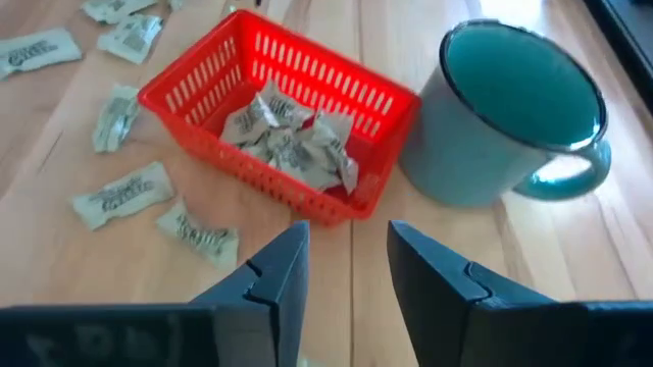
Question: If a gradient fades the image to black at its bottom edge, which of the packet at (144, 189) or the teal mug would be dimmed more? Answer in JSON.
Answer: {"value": "the packet"}

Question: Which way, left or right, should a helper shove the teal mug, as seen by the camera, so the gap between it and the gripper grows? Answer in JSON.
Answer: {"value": "right"}

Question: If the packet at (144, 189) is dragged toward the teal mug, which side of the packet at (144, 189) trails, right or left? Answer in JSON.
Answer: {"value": "left"}

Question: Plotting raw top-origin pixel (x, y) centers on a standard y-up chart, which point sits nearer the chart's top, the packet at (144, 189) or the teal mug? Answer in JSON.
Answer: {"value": "the packet"}

